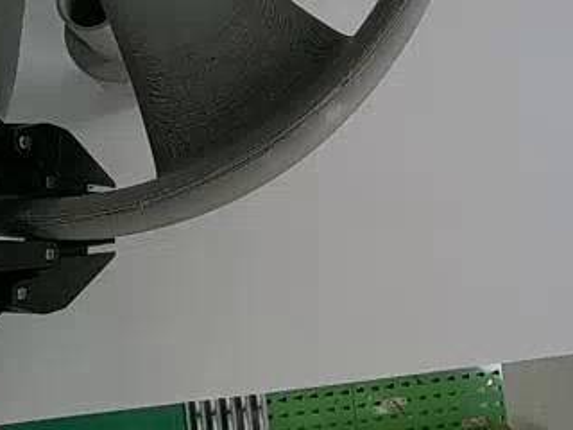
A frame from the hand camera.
[request] checking depth order, the surface at 34,262 or the surface at 290,86 nearer the camera?
[reply] The surface at 34,262.
[request] Determine whether the surface at 292,129 or the surface at 43,77 is closer to the camera.
[reply] The surface at 292,129.
[request] Let me check the distance from the surface at 43,77 to the surface at 292,129. Round it.
[reply] 13 inches.
